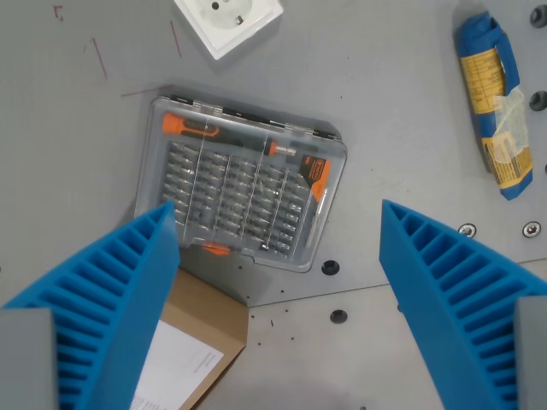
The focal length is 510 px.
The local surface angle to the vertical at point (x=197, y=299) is 1 degree.
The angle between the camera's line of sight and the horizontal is 66 degrees.
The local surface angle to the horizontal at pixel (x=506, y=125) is 1 degree.
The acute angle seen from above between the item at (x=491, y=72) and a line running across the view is 68 degrees.
